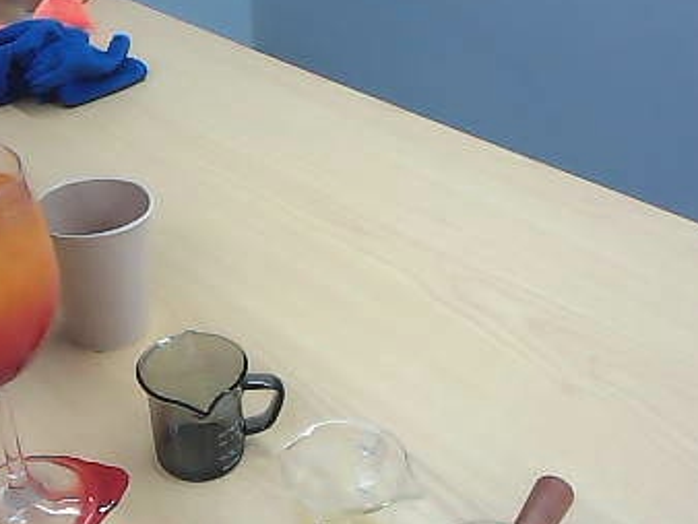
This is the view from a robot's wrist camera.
Between the blue cloth located at (50, 64) and point (93, 374), the distance is 42.0cm.
The range from the camera to the blue cloth located at (50, 64) is 88.5cm.
Measured from the camera, point (560, 248) is 71.0cm away.
